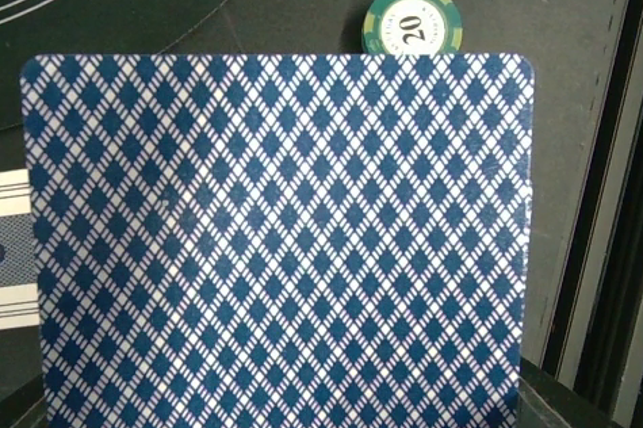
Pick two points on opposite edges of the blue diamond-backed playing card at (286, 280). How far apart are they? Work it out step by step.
Real span ≈ 6.1 cm
Opposite edges: (38, 280), (524, 280)
Apparent span = 524 − 38 = 486 px
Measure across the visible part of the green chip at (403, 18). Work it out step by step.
Real span ≈ 3.8 cm
Opposite edges: (366, 18), (460, 18)
Apparent span = 460 − 366 = 94 px
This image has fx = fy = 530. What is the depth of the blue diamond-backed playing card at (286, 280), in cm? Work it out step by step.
Distance from the camera = focal length × real span ÷ apparent span = 530 × 6.1 ÷ 486 = 6.7 cm
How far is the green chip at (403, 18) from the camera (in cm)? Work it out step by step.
Distance from the camera = focal length × real span ÷ apparent span = 530 × 3.8 ÷ 94 = 21.4 cm
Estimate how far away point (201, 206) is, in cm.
6.4
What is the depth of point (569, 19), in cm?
23.1
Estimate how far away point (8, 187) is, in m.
0.215
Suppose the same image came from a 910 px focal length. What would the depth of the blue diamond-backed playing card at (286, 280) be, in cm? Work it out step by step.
Distance from the camera = focal length × real span ÷ apparent span = 910 × 6.1 ÷ 486 = 11.4 cm
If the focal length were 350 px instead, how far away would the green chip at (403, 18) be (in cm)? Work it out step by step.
Distance from the camera = focal length × real span ÷ apparent span = 350 × 3.8 ÷ 94 = 14.1 cm
